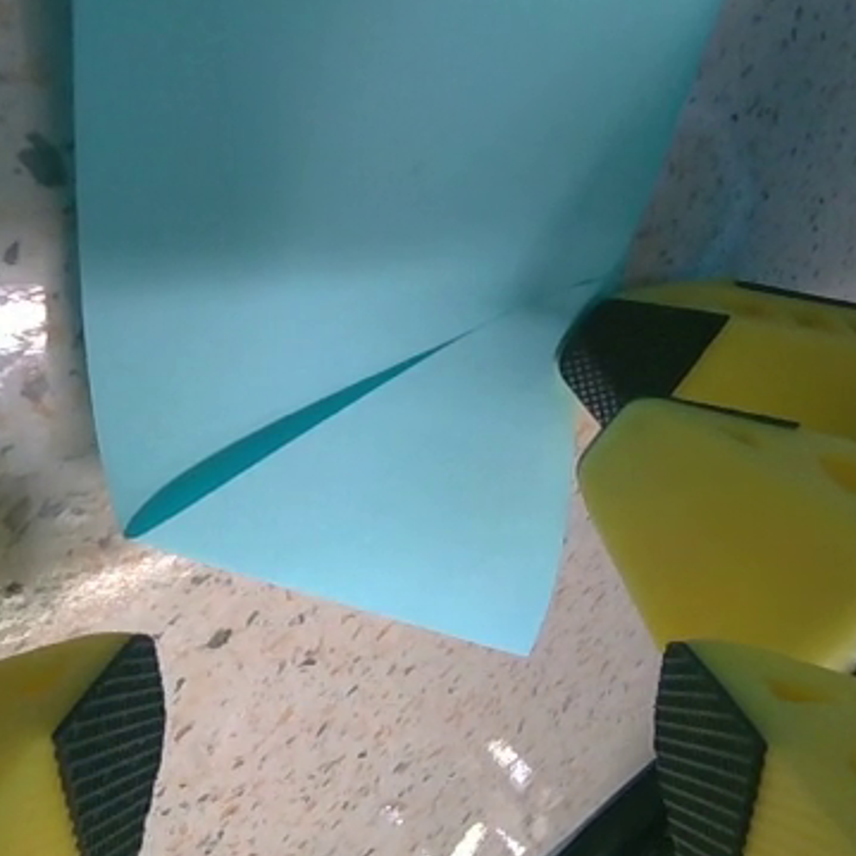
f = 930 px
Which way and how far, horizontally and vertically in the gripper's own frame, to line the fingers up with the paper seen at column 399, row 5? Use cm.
0.1 cm left and 6.0 cm up.
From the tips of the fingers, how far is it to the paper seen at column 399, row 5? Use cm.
6.7 cm.
